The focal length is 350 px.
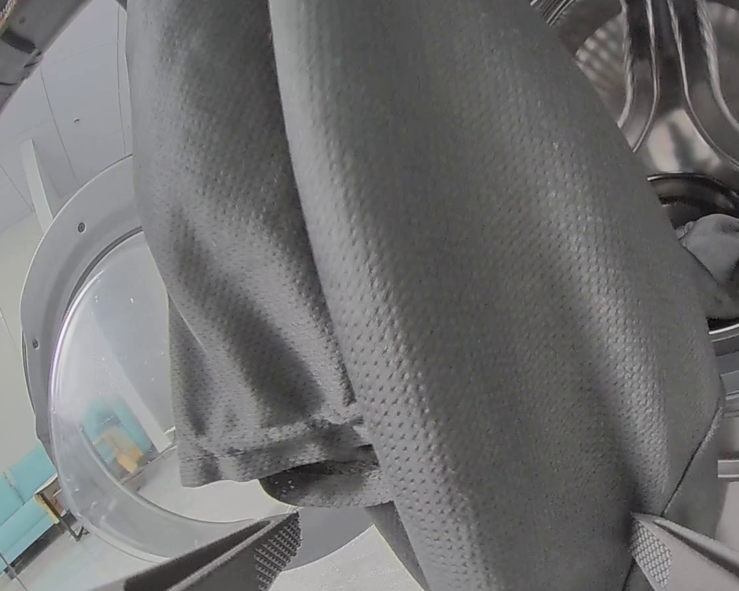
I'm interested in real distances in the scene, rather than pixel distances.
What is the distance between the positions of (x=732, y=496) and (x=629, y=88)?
1.484 feet

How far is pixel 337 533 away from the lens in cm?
31.9

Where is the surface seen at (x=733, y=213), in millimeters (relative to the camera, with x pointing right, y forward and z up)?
(430, 276, 121)

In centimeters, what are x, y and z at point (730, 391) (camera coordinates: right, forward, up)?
(22.2, 13.7, -5.4)

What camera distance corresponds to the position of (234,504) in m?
0.329

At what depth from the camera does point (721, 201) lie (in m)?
0.284

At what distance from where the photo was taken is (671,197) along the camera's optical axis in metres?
0.337

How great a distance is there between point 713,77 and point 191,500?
28.94 inches

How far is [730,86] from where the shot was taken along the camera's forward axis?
0.731 feet

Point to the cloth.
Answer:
(454,231)

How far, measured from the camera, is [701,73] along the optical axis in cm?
24.1

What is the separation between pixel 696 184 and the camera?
0.303 metres

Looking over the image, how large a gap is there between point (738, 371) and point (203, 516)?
49.5 cm

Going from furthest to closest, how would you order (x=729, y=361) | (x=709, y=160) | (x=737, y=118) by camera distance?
(x=709, y=160) > (x=737, y=118) > (x=729, y=361)

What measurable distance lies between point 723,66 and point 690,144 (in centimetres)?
10.3

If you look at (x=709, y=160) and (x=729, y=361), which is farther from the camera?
(x=709, y=160)

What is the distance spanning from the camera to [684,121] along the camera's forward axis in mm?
278
